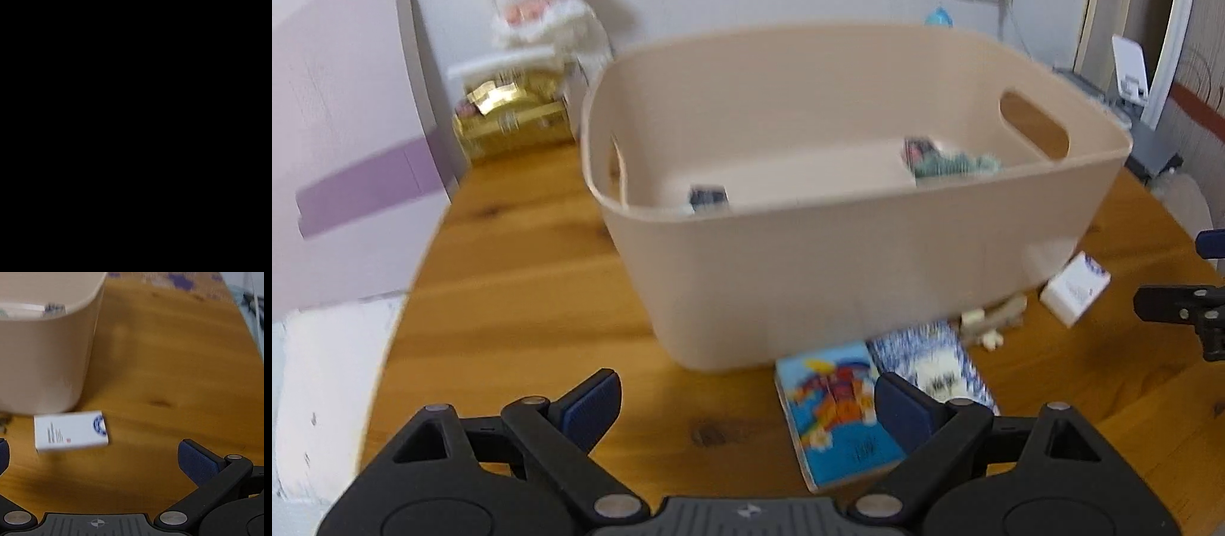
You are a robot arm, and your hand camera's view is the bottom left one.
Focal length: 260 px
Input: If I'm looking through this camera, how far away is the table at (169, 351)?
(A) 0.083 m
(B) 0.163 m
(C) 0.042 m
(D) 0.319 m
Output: D
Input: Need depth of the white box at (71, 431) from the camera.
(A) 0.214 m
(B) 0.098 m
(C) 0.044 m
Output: A
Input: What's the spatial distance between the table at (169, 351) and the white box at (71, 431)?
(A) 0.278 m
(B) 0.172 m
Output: B
